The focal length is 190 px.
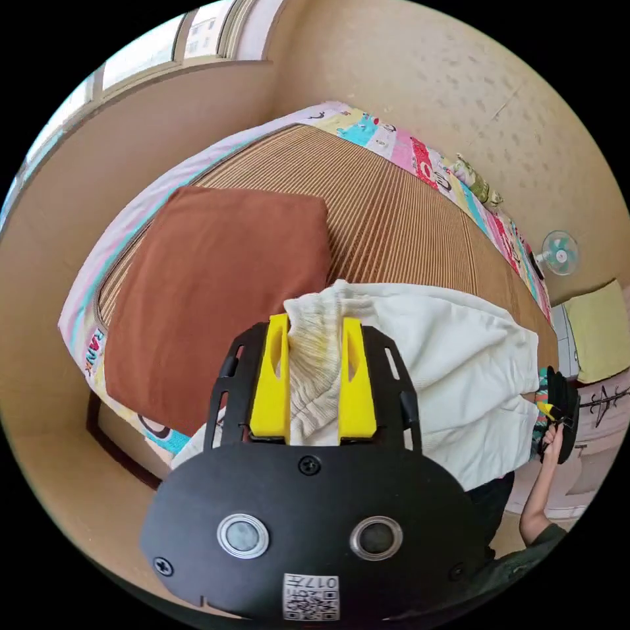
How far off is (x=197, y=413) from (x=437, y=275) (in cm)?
45.4

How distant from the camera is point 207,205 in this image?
0.217m

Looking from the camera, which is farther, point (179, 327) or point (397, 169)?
point (397, 169)

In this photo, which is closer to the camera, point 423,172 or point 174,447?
point 174,447

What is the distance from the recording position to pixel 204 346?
0.155m

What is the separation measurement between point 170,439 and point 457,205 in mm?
1002

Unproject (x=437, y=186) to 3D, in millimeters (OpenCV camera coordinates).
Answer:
(477, -511, 531)

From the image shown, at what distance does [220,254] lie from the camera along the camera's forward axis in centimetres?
19.5

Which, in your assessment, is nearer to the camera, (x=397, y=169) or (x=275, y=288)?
(x=275, y=288)

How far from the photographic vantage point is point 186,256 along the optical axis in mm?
185

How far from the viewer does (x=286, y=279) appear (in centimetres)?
19.6

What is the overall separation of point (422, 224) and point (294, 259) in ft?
1.253

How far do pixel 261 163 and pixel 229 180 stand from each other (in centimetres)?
9.8

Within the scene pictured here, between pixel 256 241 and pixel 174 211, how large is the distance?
15.4 centimetres

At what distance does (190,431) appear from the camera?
0.439ft

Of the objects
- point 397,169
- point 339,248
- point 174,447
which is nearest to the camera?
point 174,447

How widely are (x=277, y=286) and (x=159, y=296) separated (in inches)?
5.42

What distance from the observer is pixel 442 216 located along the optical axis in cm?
43.9

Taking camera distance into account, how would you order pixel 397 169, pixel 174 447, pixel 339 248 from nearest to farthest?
1. pixel 174 447
2. pixel 339 248
3. pixel 397 169

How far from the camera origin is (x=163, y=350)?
14.5 centimetres

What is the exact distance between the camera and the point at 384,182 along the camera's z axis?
16.20 inches

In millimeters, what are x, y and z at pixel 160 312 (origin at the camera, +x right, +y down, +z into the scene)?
(-166, -4, 158)

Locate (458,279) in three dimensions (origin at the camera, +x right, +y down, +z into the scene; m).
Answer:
(0.340, -0.088, 0.359)
